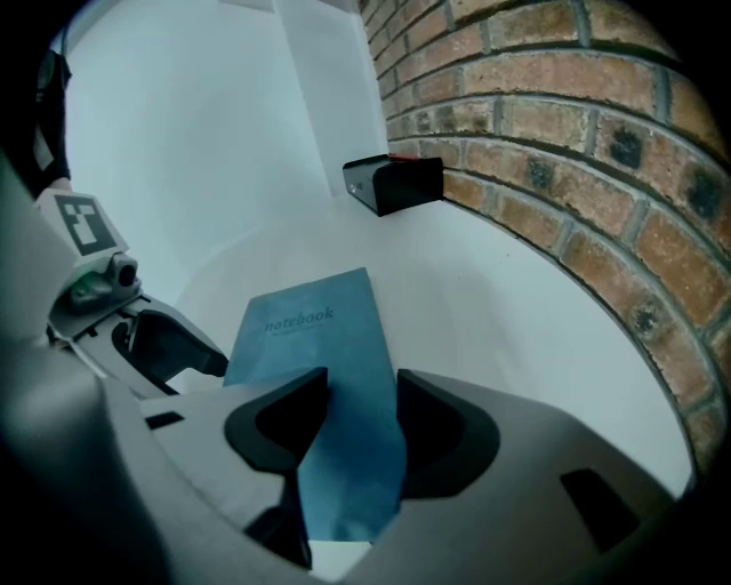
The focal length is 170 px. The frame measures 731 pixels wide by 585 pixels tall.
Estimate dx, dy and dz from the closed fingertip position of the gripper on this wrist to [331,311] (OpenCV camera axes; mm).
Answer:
(-24, -31, 50)

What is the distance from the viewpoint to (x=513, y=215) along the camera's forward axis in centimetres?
18.0

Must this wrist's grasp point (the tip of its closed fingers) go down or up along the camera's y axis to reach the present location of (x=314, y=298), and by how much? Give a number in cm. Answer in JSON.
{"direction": "up", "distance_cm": 4.2}

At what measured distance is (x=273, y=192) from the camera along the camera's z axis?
0.417 metres

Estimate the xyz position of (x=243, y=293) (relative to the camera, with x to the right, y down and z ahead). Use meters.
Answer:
(-0.183, 0.008, 0.229)

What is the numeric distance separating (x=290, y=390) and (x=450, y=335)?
0.116m

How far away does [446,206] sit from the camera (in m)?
0.284

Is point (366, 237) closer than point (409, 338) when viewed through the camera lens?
No

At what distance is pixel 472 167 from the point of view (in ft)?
0.682

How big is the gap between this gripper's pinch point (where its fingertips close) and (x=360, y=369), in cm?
0.6

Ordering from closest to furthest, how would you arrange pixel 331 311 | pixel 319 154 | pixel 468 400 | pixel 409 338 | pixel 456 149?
pixel 468 400 → pixel 409 338 → pixel 331 311 → pixel 456 149 → pixel 319 154

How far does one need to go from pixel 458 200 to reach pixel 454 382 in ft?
1.025

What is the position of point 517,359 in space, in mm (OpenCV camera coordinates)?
(112, 52, 96)

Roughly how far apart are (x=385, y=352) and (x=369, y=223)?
0.230 m

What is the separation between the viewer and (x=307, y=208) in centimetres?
44.1

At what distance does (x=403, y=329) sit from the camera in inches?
5.42

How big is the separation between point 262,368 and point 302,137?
0.519 m

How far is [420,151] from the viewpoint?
0.300 meters

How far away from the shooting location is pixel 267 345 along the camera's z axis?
5.28 inches

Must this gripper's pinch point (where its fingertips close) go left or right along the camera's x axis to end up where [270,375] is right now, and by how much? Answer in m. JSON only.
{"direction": "left", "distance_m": 0.067}

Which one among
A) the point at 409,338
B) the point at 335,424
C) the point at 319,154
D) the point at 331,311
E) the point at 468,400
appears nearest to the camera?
the point at 468,400

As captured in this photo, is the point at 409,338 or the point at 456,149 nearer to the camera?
the point at 409,338

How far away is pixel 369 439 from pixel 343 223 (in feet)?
1.031

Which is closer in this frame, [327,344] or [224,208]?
[327,344]

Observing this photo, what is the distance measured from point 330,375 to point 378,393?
0.113ft

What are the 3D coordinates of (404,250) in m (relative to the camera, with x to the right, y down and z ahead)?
(0.050, -0.047, 0.212)

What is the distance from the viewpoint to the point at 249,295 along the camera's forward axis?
0.220 metres
